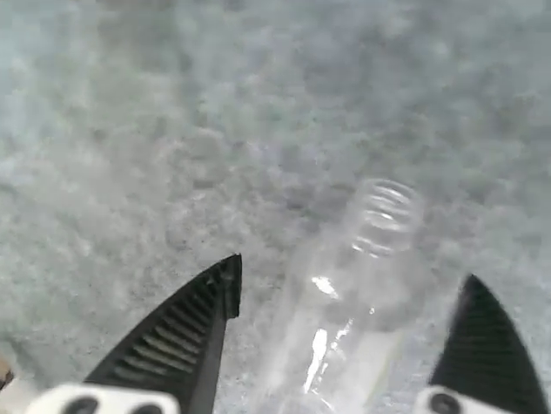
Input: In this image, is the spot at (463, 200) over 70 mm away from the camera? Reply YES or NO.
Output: YES
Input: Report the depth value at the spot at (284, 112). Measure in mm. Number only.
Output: 118
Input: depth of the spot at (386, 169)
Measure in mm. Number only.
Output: 122
